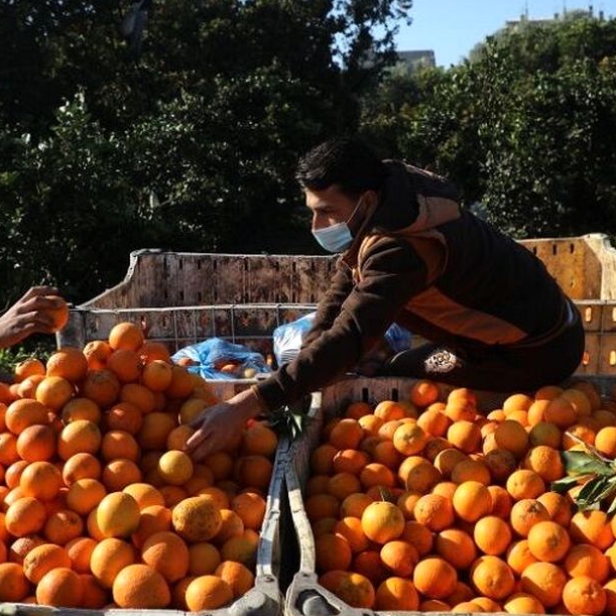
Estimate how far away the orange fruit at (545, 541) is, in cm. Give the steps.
Endpoints: (526, 541), (570, 541)
True size ≈ 12.7 cm
Size in pixels = 570 − 526 = 44 px
Focal length ≈ 760 px
Distance from the camera = focal length × true size / size in pixels = 760 × 12.7 / 44 = 219.4 cm
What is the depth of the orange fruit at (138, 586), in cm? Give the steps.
Endpoints: (111, 590), (171, 590)
True size ≈ 15.0 cm
Size in pixels = 171 − 111 = 60 px
Distance from the camera = focal length × true size / size in pixels = 760 × 15.0 / 60 = 190.0 cm
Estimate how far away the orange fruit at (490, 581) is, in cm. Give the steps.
Endpoints: (470, 578), (516, 578)
True size ≈ 13.1 cm
Size in pixels = 516 − 470 = 46 px
Distance from the camera = focal length × true size / size in pixels = 760 × 13.1 / 46 = 216.4 cm
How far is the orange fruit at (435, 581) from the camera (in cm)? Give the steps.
Endpoints: (412, 578), (457, 578)
True size ≈ 13.1 cm
Size in pixels = 457 − 412 = 45 px
Distance from the camera = focal length × true size / size in pixels = 760 × 13.1 / 45 = 221.2 cm
